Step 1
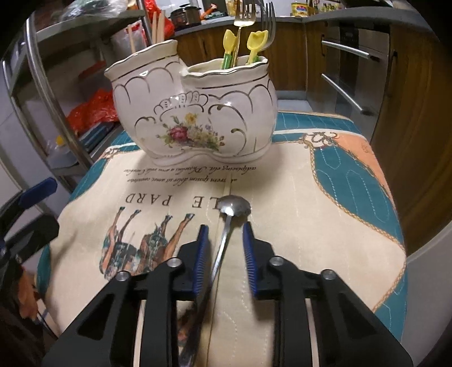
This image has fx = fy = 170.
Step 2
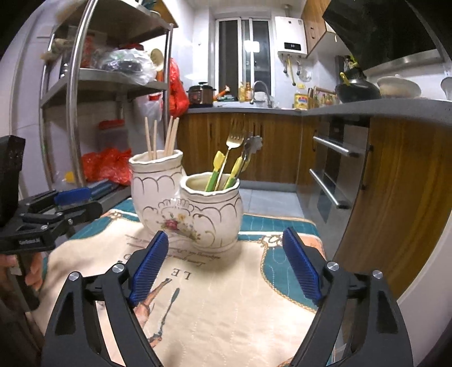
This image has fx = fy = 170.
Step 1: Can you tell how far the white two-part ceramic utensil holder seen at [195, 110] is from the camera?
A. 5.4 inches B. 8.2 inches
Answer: A
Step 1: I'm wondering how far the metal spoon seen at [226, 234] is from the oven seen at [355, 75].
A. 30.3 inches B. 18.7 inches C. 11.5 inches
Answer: A
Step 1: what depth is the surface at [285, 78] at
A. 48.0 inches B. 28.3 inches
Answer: A
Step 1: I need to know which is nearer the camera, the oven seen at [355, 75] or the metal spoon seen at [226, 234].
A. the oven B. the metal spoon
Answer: B
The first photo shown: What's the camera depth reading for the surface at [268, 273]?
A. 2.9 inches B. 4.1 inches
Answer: A
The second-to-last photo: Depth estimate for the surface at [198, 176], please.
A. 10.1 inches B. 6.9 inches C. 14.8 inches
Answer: B
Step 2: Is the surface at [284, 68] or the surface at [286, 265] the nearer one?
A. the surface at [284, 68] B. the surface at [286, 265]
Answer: B
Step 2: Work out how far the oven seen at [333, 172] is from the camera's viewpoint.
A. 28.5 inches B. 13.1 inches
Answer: A
